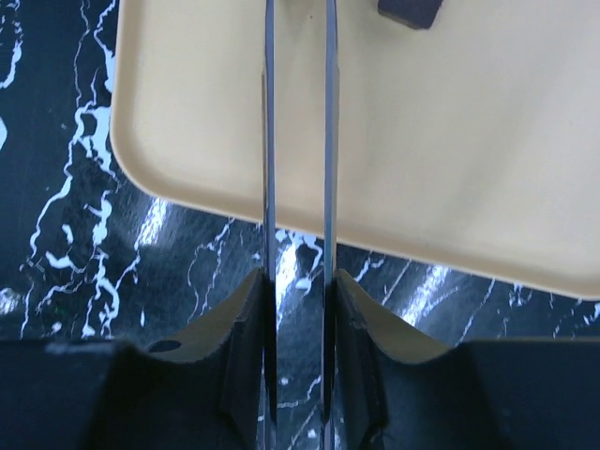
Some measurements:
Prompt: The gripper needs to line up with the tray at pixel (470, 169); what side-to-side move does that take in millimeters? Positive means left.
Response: -94

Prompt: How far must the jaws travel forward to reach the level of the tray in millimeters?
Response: 73

